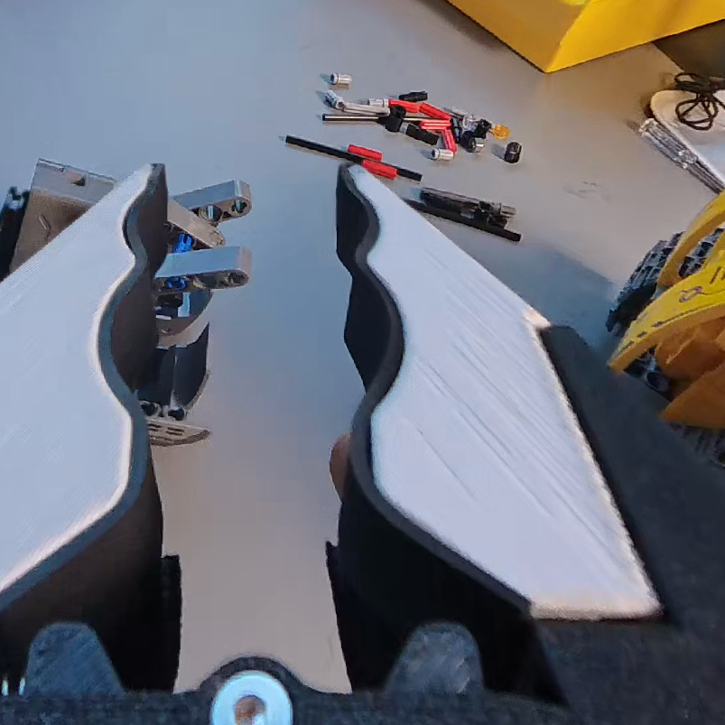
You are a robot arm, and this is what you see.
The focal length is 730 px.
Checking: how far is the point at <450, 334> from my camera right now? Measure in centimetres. About 9.5 cm from the camera.
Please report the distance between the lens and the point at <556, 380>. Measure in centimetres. I'd estimate 9.1 cm.
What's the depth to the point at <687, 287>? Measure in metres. 0.196 m from the camera.
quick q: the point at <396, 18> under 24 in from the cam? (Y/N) Y
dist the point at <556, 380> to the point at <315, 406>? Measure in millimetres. Roughly 156 mm in a straight line.
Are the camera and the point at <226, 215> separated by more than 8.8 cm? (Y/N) Y
